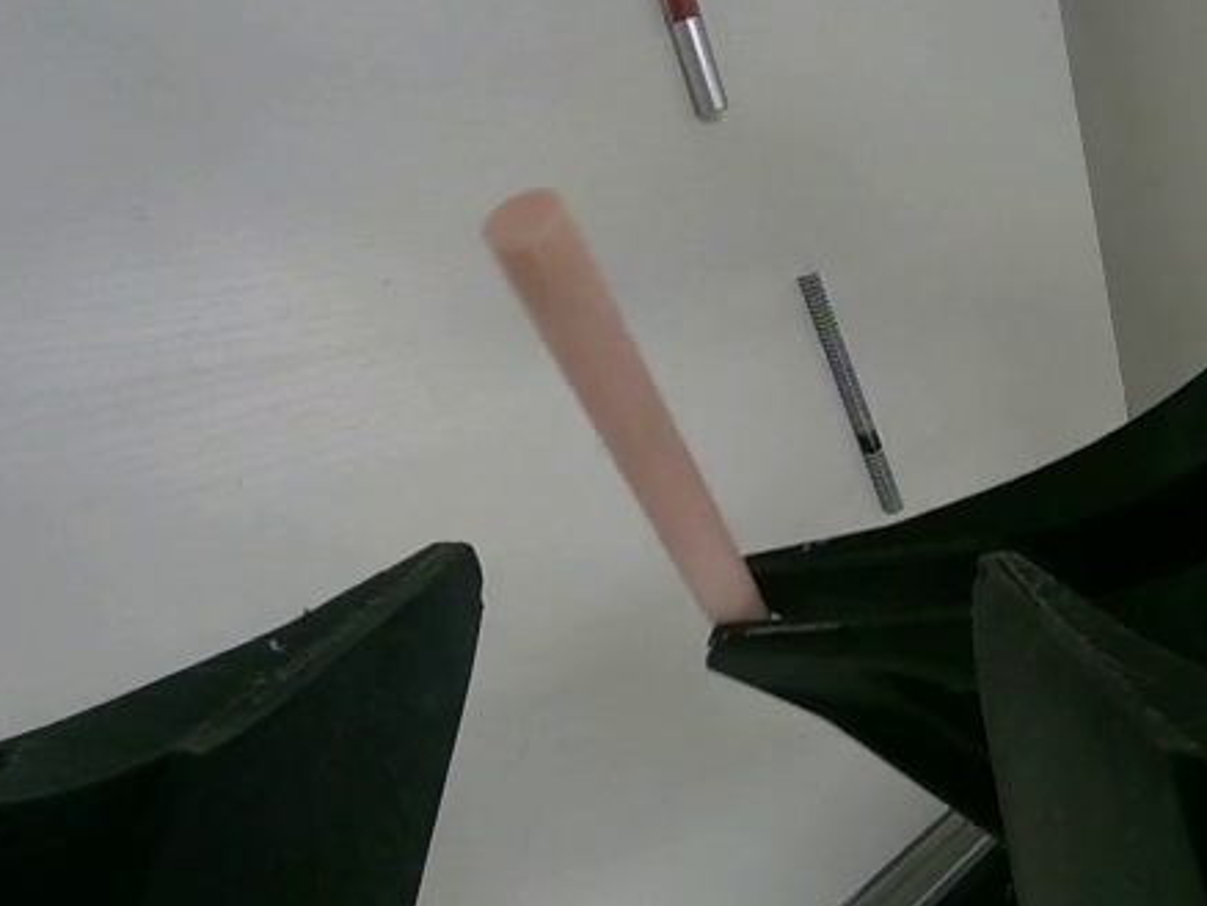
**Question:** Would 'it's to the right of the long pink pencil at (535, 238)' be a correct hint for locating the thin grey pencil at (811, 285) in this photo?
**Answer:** Yes.

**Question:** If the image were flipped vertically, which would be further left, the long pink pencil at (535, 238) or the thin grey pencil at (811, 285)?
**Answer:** The long pink pencil.

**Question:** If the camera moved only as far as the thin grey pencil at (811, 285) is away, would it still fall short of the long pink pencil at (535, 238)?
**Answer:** No.

